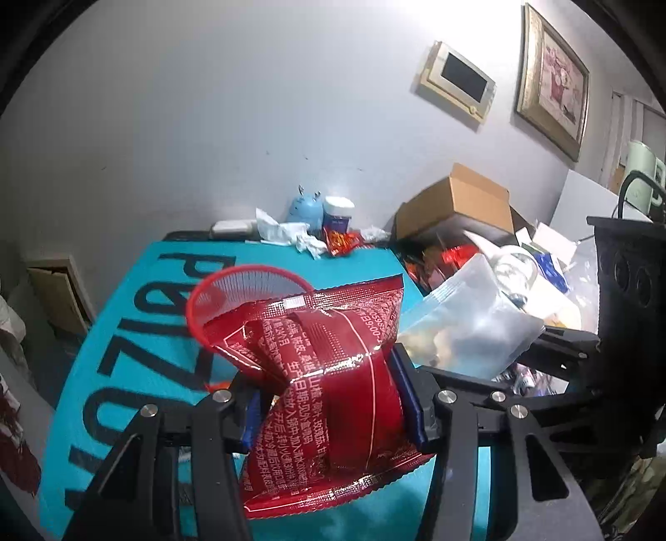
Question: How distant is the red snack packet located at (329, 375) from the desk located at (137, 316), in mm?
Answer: 387mm

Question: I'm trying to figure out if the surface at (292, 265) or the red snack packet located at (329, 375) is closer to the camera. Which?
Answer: the red snack packet located at (329, 375)

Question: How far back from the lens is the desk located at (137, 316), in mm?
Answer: 317mm

